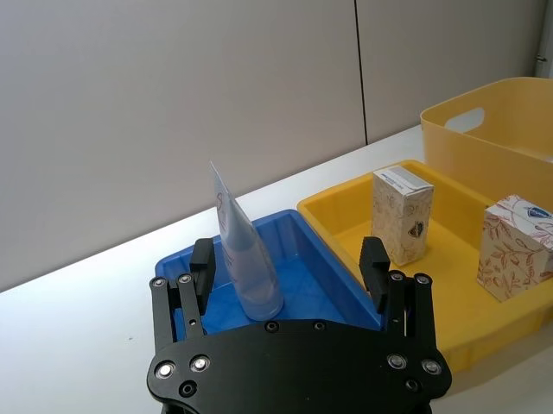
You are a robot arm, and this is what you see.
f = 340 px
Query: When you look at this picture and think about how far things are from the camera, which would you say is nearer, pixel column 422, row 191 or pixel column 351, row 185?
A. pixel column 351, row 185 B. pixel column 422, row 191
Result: B
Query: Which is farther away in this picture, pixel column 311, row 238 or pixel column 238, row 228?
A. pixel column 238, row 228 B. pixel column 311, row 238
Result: B
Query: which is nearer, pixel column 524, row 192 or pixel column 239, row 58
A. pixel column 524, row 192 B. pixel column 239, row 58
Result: A
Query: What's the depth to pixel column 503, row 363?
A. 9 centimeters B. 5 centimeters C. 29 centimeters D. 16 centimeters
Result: C
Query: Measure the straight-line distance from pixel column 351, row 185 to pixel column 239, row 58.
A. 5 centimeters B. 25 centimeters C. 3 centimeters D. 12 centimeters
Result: B
